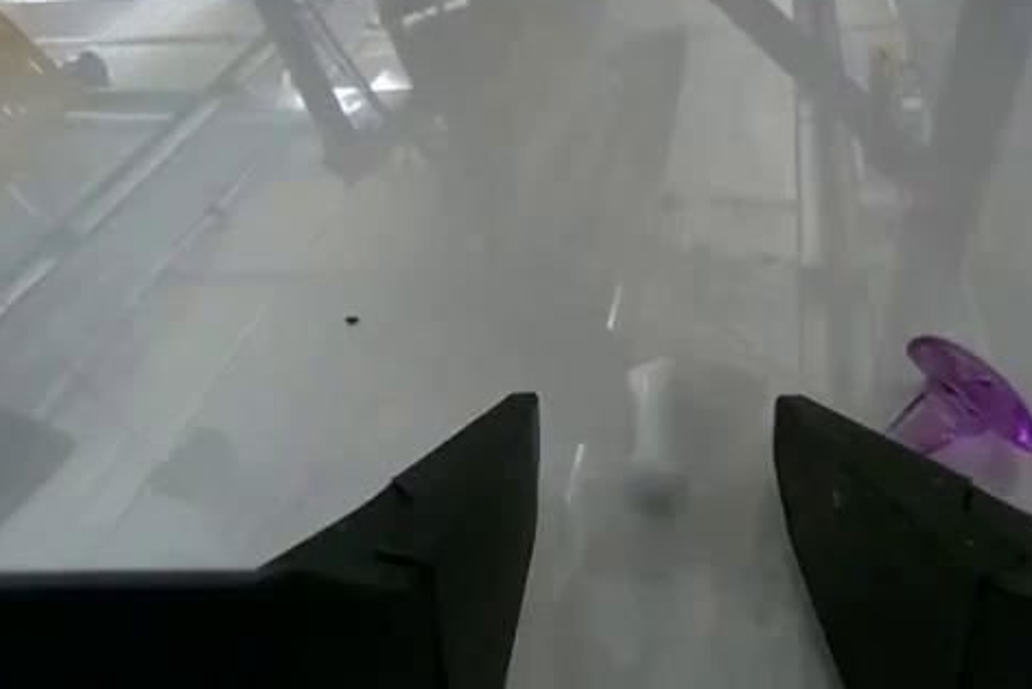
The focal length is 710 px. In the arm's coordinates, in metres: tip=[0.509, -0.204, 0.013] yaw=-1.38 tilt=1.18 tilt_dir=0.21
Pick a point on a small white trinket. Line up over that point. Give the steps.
Small white trinket: pixel (652, 427)
Going straight down, the gripper lands at: (659, 457)
Offset right in the image ≈ -0.001 m
Offset up in the image ≈ 0.005 m
Image right, in the arm's axes = (cos(yaw), sin(yaw)) = (cos(-1.38), sin(-1.38)) = (0.190, -0.982)
Image up, in the arm's axes = (-sin(yaw), cos(yaw)) = (0.982, 0.190)
Move = offset right · image right + offset up · image up = -0.001 · (0.190, -0.982) + 0.005 · (0.982, 0.190) = (0.005, 0.002) m
New position = tip + move = (0.509, -0.204) + (0.005, 0.002) = (0.514, -0.202) m
Distance to move = √(0.005² + 0.002²) = 0.005 m
Lined up already (within 0.02 m)? 0.005 < 0.02, so yes
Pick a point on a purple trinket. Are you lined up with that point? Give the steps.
Purple trinket: pixel (969, 394)
Going straight down, the gripper lands at: (659, 457)
Offset right in the image ≈ 0.050 m
Offset up in the image ≈ 0.005 m
Image right, in the arm's axes = (cos(yaw), sin(yaw)) = (cos(-1.38), sin(-1.38)) = (0.190, -0.982)
Image up, in the arm's axes = (-sin(yaw), cos(yaw)) = (0.982, 0.190)
Move = offset right · image right + offset up · image up = 0.050 · (0.190, -0.982) + 0.005 · (0.982, 0.190) = (0.014, -0.048) m
New position = tip + move = (0.509, -0.204) + (0.014, -0.048) = (0.523, -0.252) m
Distance to move = √(0.014² + (-0.048)²) = 0.050 m
Lined up (within 0.02 m)? 0.050 ≥ 0.02, so no
